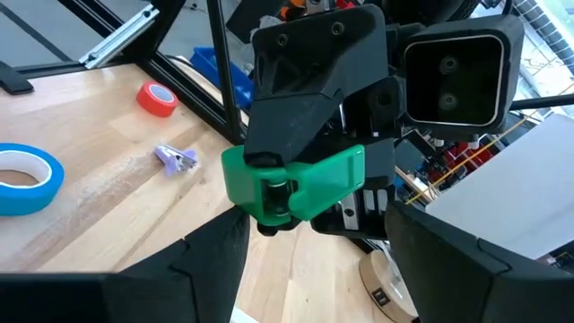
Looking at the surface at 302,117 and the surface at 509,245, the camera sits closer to the surface at 302,117.
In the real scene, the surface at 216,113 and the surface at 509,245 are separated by 55.1 cm, point to point.
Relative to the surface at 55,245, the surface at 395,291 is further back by 29.4 cm.
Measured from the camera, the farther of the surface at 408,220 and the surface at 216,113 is the surface at 216,113.
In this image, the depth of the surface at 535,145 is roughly 43.6 cm.
